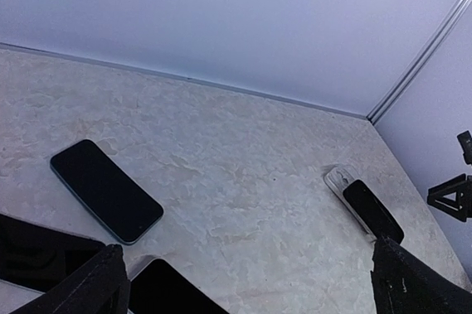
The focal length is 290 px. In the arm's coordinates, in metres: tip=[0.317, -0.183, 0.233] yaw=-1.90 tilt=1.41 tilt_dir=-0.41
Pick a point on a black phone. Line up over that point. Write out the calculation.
Black phone: pixel (160, 291)
Where the gripper would land: below the picture
Gap right in the picture ≈ 0.011 m
Gap up in the picture ≈ 0.054 m
Picture right, in the arm's axes = (cos(yaw), sin(yaw)) = (cos(-1.90), sin(-1.90)) = (-0.323, -0.946)
Picture up, in the arm's axes = (-sin(yaw), cos(yaw)) = (0.946, -0.323)
Move = gap right * picture right + gap up * picture up = 0.011 * (-0.323, -0.946) + 0.054 * (0.946, -0.323) = (0.048, -0.028) m
Target = tip + move = (0.317, -0.183) + (0.048, -0.028) = (0.365, -0.211) m
Distance to move = sqrt(0.048^2 + (-0.028)^2) = 0.056 m
Lined up already (within 0.02 m)? 0.056 >= 0.02, so no
